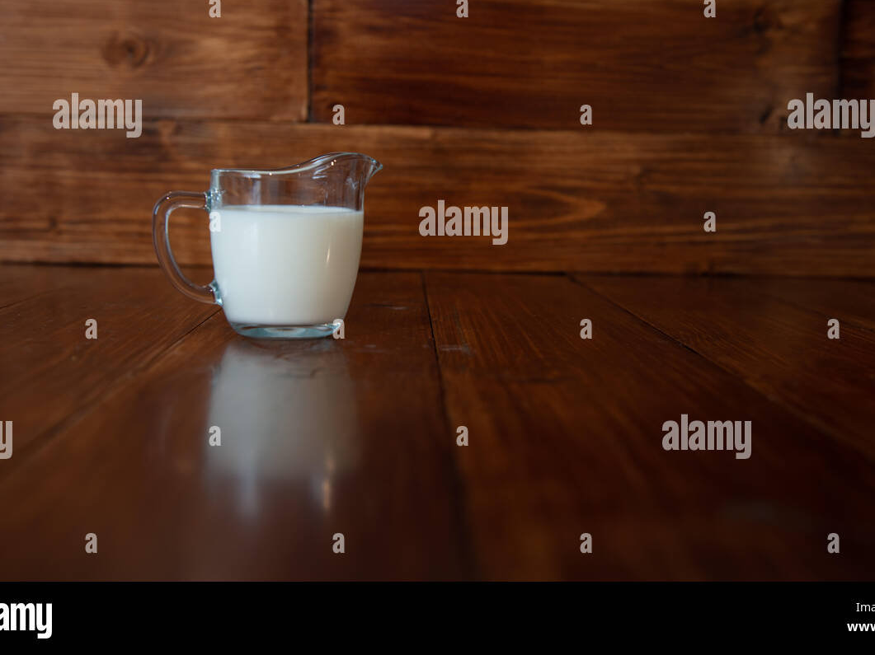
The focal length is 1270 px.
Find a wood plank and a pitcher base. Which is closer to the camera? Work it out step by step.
Wood plank: at (569, 55), depth ~ 96.5 cm
Pitcher base: at (282, 331), depth ~ 63.6 cm
Comparison: 63.6 < 96.5
Closer to the camera: pitcher base
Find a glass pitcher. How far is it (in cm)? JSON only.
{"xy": [278, 245], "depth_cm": 62.0}
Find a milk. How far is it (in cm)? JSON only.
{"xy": [285, 263], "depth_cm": 62.0}
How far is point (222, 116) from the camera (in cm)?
95.3
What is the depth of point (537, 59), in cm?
96.3
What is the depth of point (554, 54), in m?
0.964
